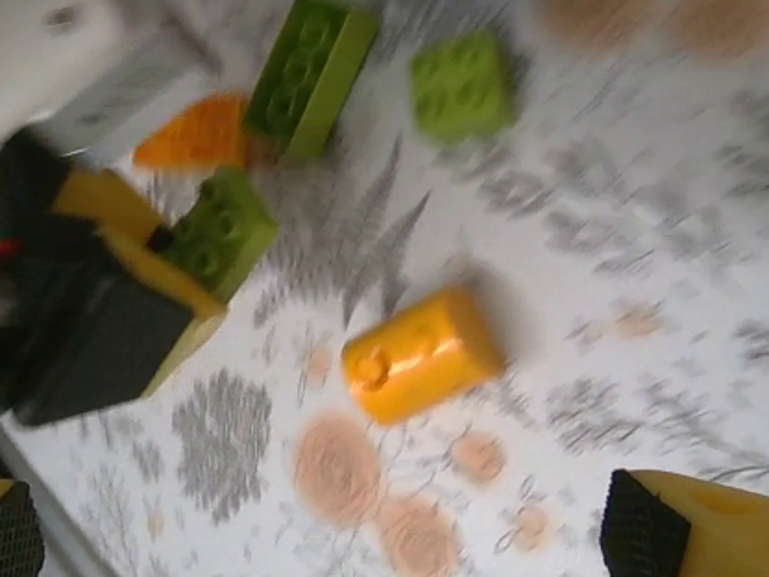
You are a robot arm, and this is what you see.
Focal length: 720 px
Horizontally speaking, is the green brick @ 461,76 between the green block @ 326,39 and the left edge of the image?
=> no
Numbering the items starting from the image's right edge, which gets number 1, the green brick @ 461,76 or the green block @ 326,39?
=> the green brick
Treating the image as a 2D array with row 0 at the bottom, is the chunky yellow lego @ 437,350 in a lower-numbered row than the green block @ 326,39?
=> yes
